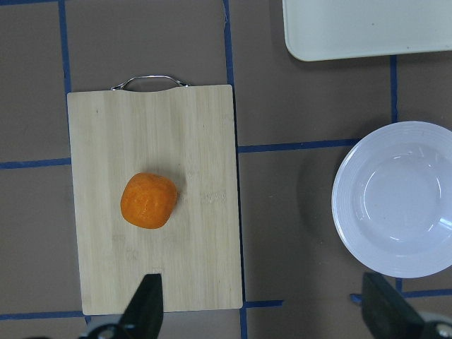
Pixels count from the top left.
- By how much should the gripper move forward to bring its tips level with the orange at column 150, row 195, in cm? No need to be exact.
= 28
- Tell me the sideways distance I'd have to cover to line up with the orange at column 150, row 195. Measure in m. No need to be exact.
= left 0.12
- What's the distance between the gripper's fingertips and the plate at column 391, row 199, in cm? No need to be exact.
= 41
